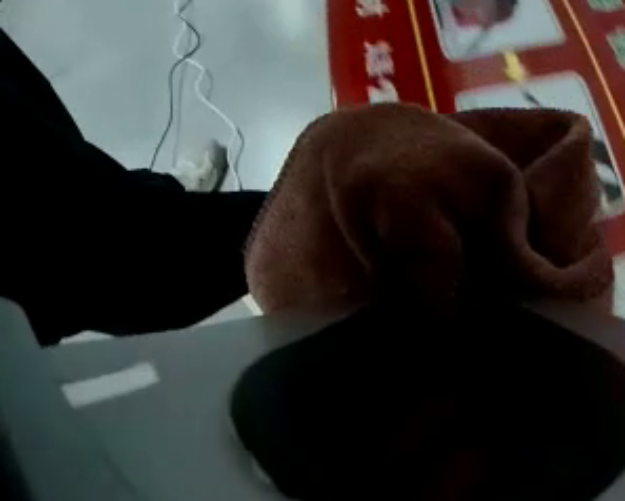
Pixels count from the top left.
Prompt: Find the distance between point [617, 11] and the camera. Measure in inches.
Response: approx. 2.8 inches

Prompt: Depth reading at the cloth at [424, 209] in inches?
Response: approx. 3.6 inches

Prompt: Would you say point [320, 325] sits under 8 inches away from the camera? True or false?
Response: true

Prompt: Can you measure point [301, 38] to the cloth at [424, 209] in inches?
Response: approx. 32.9 inches

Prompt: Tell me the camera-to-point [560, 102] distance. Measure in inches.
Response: approx. 3.5 inches

